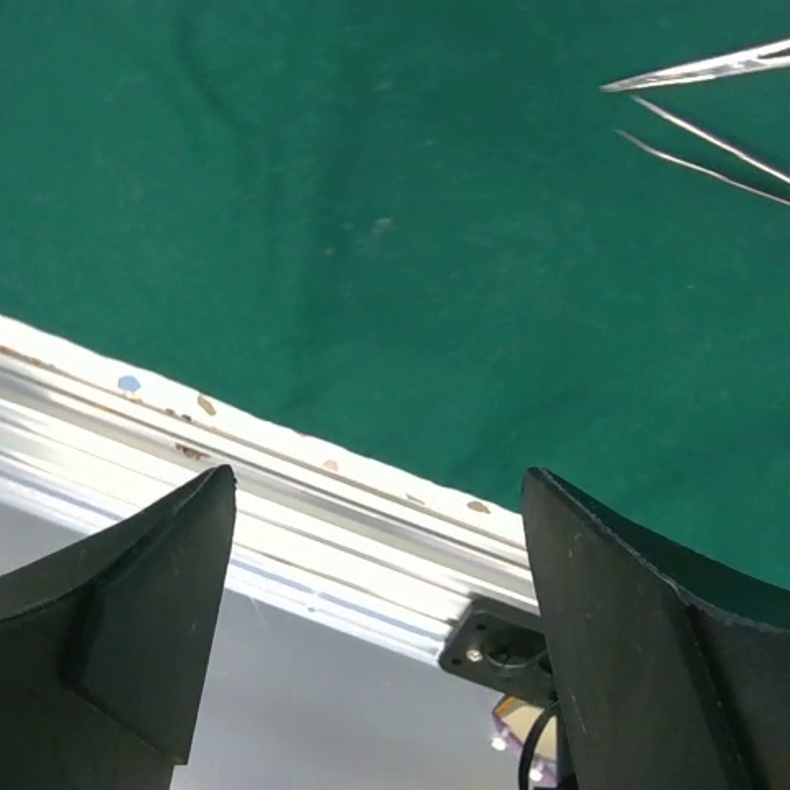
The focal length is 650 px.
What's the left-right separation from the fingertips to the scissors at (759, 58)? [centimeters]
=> Just about 11.5 centimeters right.
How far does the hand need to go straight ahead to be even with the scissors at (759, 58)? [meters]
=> Roughly 0.124 meters.
